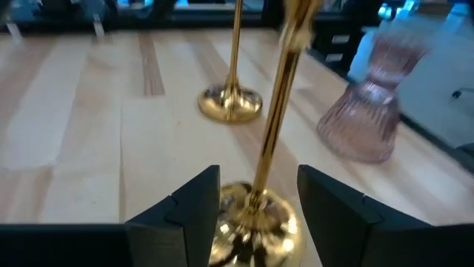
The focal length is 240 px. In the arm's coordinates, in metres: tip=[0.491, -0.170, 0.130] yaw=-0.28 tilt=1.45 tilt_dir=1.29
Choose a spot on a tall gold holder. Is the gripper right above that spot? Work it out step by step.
Tall gold holder: pixel (259, 239)
Spot straight below the gripper: (260, 178)
Error right in the image ≈ 0.002 m
Error up in the image ≈ 0.004 m
Image right, in the arm's axes = (cos(yaw), sin(yaw)) = (cos(-0.28), sin(-0.28)) = (0.961, -0.276)
Image up, in the arm's axes = (-sin(yaw), cos(yaw)) = (0.276, 0.961)
Move = error right * image right + error up * image up = 0.002 * (0.961, -0.276) + 0.004 * (0.276, 0.961) = (0.003, 0.003) m
New position = tip + move = (0.491, -0.170) + (0.003, 0.003) = (0.494, -0.167) m
Distance to move = sqrt(0.003^2 + 0.003^2) = 0.004 m
Lined up (within 0.02 m)? 0.004 < 0.02, so yes
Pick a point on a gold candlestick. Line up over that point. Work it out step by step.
Gold candlestick: pixel (229, 103)
Spot straight below the gripper: (260, 178)
Error right in the image ≈ -0.020 m
Error up in the image ≈ 0.141 m
Image right, in the arm's axes = (cos(yaw), sin(yaw)) = (cos(-0.28), sin(-0.28)) = (0.961, -0.276)
Image up, in the arm's axes = (-sin(yaw), cos(yaw)) = (0.276, 0.961)
Move = error right * image right + error up * image up = -0.020 * (0.961, -0.276) + 0.141 * (0.276, 0.961) = (0.020, 0.141) m
New position = tip + move = (0.491, -0.170) + (0.020, 0.141) = (0.511, -0.029) m
Distance to move = sqrt(0.020^2 + 0.141^2) = 0.142 m
Already lined up (within 0.02 m)? 0.142 >= 0.02, so no
